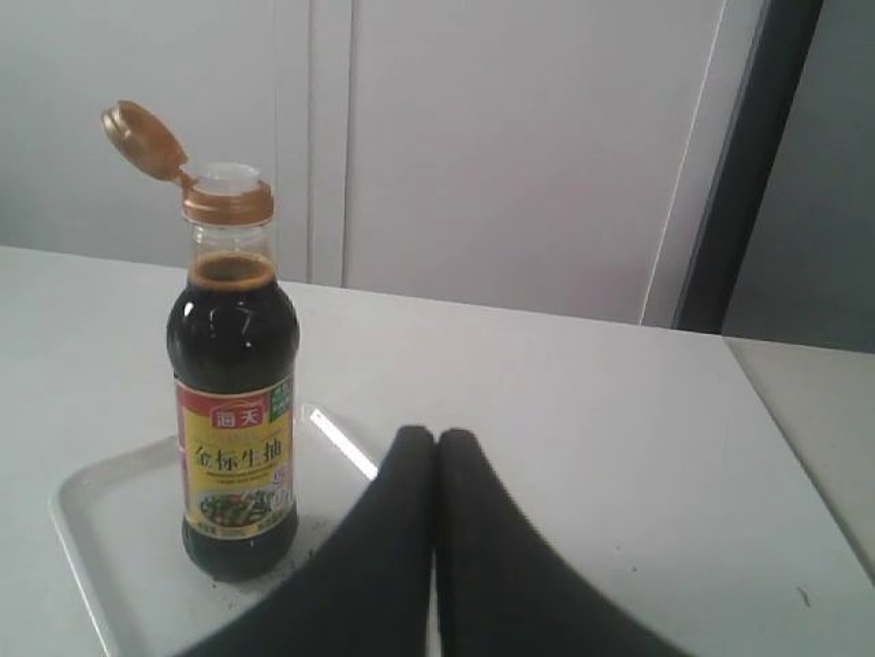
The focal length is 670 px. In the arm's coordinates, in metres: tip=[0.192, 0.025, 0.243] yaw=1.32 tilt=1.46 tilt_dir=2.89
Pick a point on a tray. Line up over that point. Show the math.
Tray: pixel (153, 605)
Spot straight below the gripper: below the picture
Error right in the picture ≈ -0.146 m
Error up in the picture ≈ 0.169 m
Picture right, in the arm's axes = (cos(yaw), sin(yaw)) = (cos(1.32), sin(1.32)) = (0.248, 0.969)
Picture up, in the arm's axes = (-sin(yaw), cos(yaw)) = (-0.969, 0.248)
Move = error right × picture right + error up × picture up = -0.146 × (0.248, 0.969) + 0.169 × (-0.969, 0.248) = (-0.200, -0.100) m
Goal = tip + move = (0.192, 0.025) + (-0.200, -0.100) = (-0.008, -0.075) m
Length of the move = √((-0.200)² + (-0.100)²) = 0.224 m
Lined up already (within 0.02 m)? 0.224 ≥ 0.02, so no
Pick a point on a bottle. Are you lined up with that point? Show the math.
Bottle: pixel (233, 322)
Spot straight below the gripper: below the picture
Error right in the picture ≈ -0.093 m
Error up in the picture ≈ 0.195 m
Picture right, in the arm's axes = (cos(yaw), sin(yaw)) = (cos(1.32), sin(1.32)) = (0.248, 0.969)
Picture up, in the arm's axes = (-sin(yaw), cos(yaw)) = (-0.969, 0.248)
Move = error right × picture right + error up × picture up = -0.093 × (0.248, 0.969) + 0.195 × (-0.969, 0.248) = (-0.212, -0.042) m
Goal = tip + move = (0.192, 0.025) + (-0.212, -0.042) = (-0.020, -0.017) m
Length of the move = √((-0.212)² + (-0.042)²) = 0.216 m
Lined up (within 0.02 m)? 0.216 ≥ 0.02, so no
